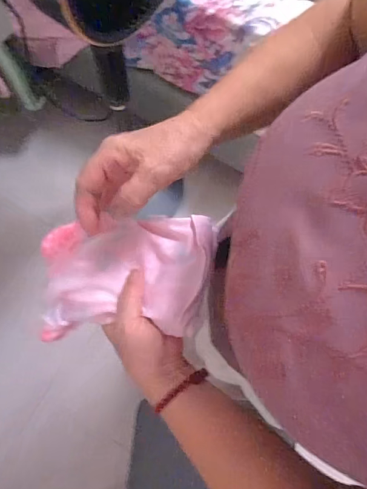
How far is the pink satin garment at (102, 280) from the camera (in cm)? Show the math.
Edge pixels: (41, 248), (215, 248)
Physical span ≈ 17.5 cm
Span in the image = 215 - 41 = 174 px
Focal length ≈ 390 px
Distance from the camera = focal length * physical span / span in the image = 390 * 17.5 / 174 = 39.2 cm
